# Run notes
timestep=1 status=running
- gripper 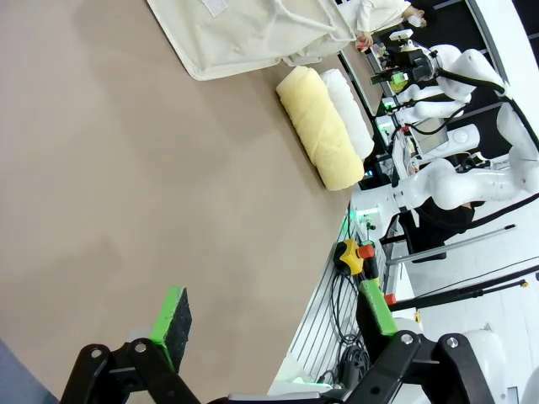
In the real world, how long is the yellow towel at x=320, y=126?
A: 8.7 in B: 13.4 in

A

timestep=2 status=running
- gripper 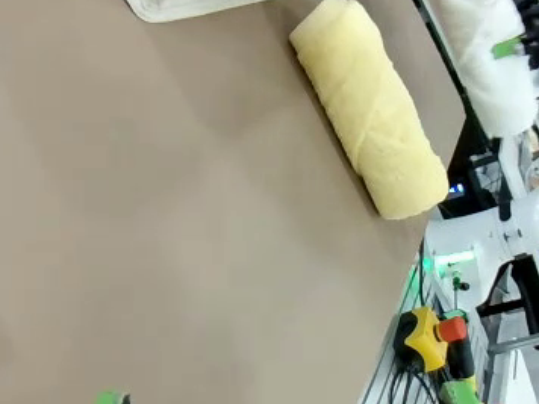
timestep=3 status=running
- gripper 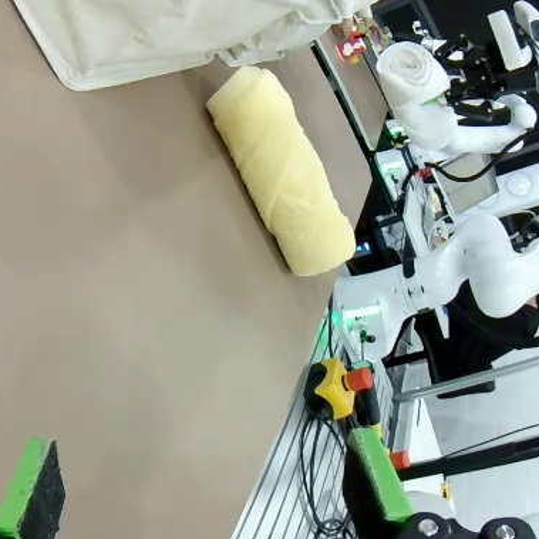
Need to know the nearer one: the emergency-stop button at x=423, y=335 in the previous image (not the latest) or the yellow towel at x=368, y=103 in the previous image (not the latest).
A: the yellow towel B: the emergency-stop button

A

